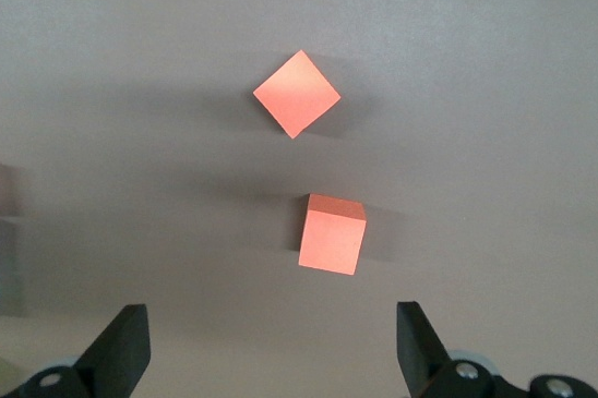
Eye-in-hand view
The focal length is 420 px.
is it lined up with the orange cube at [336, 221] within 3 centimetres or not no
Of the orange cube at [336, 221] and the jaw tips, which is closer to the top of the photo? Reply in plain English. The orange cube at [336, 221] is nearer the top of the photo than the jaw tips.
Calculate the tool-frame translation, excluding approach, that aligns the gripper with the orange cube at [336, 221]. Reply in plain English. To center the orange cube at [336, 221] on the tool axis, the gripper moves 1.9 inches right and 1.5 inches down.
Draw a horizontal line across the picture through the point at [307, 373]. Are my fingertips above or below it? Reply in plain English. In the picture, the fingertips are above the point at [307, 373].
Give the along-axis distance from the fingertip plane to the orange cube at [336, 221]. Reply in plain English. The forward distance from the fingertips along the gripper's axis to the orange cube at [336, 221] is 10.1 inches.
